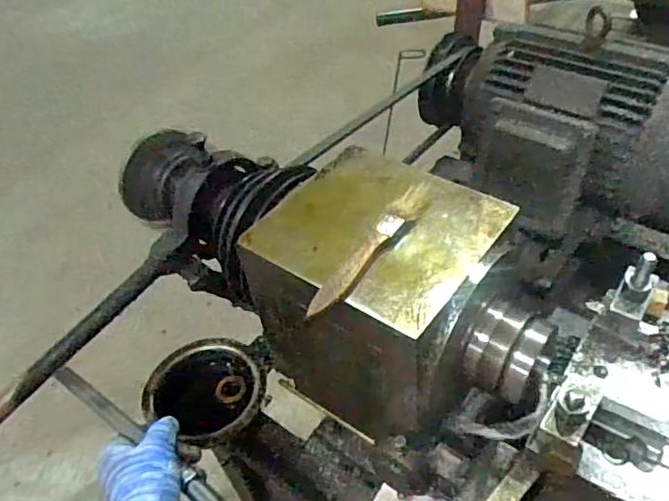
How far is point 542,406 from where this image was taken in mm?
406

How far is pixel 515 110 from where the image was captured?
609mm

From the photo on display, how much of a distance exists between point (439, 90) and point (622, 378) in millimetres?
465

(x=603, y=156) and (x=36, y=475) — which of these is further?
(x=36, y=475)

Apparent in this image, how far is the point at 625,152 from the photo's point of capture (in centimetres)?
58.9

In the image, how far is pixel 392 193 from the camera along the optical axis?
0.49 metres

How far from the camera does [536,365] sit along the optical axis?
420mm

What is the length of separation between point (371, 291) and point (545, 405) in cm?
15.2

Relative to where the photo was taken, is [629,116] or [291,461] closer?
[629,116]

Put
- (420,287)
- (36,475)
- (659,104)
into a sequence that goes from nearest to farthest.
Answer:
1. (420,287)
2. (659,104)
3. (36,475)

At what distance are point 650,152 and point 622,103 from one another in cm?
6.1

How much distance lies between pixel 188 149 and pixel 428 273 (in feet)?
0.93

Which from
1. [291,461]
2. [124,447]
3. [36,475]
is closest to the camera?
[124,447]

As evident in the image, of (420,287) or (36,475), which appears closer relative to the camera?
(420,287)

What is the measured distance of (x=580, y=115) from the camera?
2.011 ft

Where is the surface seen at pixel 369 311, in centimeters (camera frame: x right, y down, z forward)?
(2.4, 4.2, 39.1)

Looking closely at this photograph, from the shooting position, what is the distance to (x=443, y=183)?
48.5 cm

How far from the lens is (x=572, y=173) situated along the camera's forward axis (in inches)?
22.98

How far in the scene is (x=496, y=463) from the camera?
0.47m

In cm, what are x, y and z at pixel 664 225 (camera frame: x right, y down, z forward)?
(37.1, -2.8, 62.0)

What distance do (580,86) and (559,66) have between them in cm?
3.4

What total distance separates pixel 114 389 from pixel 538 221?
2.540ft

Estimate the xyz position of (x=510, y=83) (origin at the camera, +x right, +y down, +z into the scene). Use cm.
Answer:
(20.7, -19.7, 65.9)
